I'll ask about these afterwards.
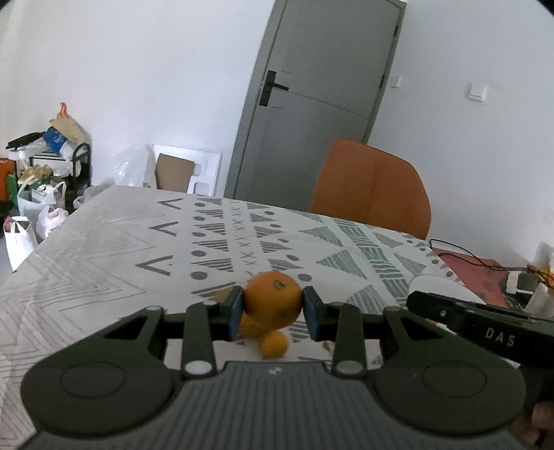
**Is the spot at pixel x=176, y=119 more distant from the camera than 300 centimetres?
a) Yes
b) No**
b

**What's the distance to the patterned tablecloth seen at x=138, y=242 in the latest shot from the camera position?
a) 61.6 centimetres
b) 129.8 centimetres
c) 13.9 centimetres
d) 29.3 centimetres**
d

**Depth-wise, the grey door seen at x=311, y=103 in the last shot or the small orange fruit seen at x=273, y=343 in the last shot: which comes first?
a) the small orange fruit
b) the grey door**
a

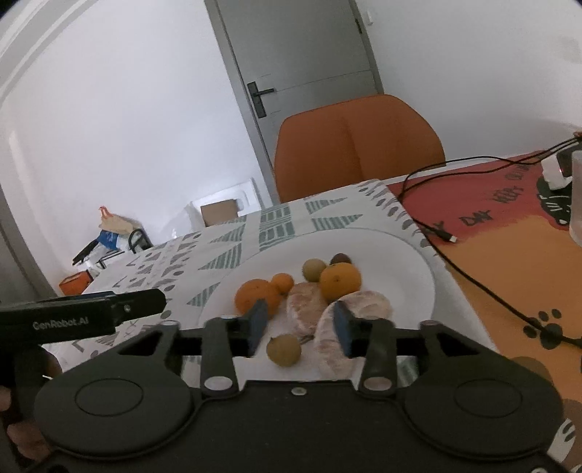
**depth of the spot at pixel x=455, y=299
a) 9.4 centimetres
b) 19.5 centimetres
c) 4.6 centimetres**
b

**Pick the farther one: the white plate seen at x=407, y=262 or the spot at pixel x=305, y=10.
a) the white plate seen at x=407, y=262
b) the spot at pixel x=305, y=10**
b

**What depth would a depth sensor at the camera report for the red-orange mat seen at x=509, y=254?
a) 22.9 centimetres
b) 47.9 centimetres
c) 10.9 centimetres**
a

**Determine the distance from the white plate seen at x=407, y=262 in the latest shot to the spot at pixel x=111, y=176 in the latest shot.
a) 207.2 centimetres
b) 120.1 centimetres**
a

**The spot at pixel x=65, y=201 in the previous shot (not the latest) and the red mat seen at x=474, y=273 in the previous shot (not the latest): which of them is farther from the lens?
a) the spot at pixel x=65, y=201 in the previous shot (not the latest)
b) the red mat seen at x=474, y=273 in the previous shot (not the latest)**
a

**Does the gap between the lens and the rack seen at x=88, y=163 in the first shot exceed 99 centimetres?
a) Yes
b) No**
a

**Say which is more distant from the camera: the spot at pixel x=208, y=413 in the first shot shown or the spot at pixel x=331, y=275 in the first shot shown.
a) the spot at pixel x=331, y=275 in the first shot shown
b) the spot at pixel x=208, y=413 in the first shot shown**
a

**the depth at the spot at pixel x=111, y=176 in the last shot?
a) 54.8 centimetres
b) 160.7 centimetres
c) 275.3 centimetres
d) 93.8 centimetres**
b

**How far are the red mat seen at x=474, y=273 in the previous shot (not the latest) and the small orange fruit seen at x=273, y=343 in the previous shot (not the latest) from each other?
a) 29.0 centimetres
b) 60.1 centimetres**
b

